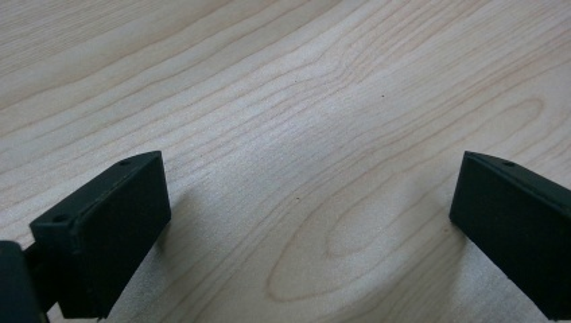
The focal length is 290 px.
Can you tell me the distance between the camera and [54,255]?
58mm

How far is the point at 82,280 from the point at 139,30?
16.3 centimetres

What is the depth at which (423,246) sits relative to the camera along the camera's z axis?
0.398 feet

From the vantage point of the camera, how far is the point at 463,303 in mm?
112

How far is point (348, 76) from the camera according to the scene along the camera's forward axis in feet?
0.53

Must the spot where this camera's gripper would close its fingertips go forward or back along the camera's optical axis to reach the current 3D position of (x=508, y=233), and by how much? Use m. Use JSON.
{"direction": "back", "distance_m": 0.034}

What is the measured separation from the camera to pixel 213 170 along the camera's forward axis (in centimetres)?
13.6

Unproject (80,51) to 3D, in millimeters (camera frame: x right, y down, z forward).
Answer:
(-119, -64, 168)

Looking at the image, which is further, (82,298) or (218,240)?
(218,240)

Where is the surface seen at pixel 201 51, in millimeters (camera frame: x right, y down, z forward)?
(-49, -64, 168)

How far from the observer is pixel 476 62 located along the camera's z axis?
166 millimetres

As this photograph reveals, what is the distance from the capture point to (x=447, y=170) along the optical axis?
13.7cm

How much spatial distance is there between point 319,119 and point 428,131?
55mm

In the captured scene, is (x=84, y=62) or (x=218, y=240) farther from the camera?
(x=84, y=62)

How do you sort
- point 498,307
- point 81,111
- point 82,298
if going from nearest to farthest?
point 82,298 < point 498,307 < point 81,111

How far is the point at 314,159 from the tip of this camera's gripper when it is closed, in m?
0.03

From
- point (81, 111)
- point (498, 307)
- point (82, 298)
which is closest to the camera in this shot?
point (82, 298)

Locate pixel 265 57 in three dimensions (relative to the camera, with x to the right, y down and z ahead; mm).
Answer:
(-11, -60, 167)

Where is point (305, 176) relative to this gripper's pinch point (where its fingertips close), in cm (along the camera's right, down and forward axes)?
(-0.1, 0.5, 2.3)

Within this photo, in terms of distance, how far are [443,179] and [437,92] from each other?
0.05 m

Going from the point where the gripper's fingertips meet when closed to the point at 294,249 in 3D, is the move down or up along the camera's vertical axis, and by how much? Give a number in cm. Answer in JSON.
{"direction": "down", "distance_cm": 3.4}

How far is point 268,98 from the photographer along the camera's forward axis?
15.4 centimetres

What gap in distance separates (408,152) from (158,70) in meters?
0.14

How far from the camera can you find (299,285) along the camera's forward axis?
115 millimetres

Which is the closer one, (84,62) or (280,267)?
(280,267)

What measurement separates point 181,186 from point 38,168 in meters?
0.07

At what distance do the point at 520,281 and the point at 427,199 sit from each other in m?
0.06
